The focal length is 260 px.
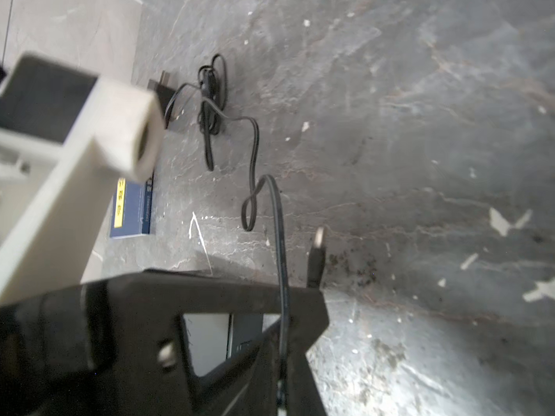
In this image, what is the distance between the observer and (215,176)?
246mm

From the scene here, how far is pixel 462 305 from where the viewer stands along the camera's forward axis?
10.1 cm

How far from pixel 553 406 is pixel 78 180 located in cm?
16.7

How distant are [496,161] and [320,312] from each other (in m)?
0.09

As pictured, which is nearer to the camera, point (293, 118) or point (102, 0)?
point (293, 118)

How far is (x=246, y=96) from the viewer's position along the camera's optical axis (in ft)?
0.72

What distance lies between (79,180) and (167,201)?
0.794 ft

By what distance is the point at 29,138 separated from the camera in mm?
86

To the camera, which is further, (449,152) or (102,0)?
(102,0)

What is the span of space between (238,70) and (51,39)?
505mm

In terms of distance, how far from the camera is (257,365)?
0.255ft

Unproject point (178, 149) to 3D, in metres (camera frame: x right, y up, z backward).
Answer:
(-0.118, 0.066, -0.314)

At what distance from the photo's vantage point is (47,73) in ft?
0.30

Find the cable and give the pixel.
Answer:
[281,241]

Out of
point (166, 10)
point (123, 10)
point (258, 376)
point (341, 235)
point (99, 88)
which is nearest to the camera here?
point (258, 376)

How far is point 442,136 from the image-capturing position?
0.11 meters

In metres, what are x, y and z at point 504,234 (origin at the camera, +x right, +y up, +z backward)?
(0.083, -0.009, -0.093)

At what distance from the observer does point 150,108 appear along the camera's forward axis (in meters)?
0.10
